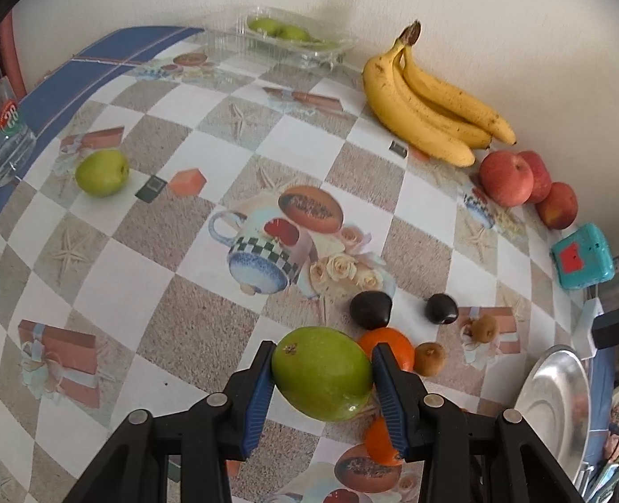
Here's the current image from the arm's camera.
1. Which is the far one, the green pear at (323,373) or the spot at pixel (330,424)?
The spot at pixel (330,424) is farther.
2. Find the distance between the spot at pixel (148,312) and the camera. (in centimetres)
The camera is 15.7 centimetres from the spot at pixel (148,312).
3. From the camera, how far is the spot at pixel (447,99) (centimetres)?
I'd say 26.8 centimetres.
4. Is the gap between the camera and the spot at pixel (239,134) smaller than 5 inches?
No
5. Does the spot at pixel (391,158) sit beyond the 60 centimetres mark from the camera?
No
